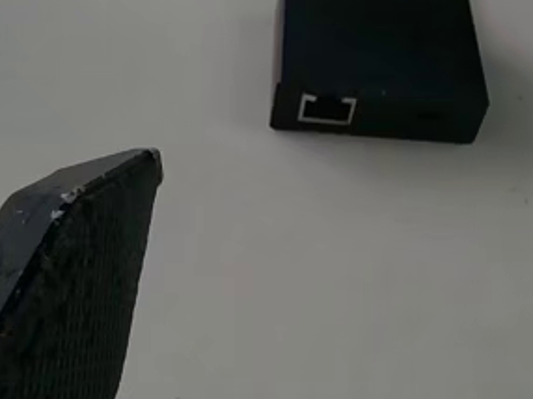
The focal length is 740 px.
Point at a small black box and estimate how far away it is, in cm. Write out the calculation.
Location: (377, 58)
Edges: (276, 50), (481, 66)
Span in pixels = sqrt((481 - 276)^2 + (66 - 50)^2) = 206 px
Actual span ≈ 5.9 cm
Depth = focal length * actual span / span in pixels = 740 * 5.9 / 206 = 21.2 cm
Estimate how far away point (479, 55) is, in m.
0.236
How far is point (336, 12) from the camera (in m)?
0.215
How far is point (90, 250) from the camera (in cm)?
7.6
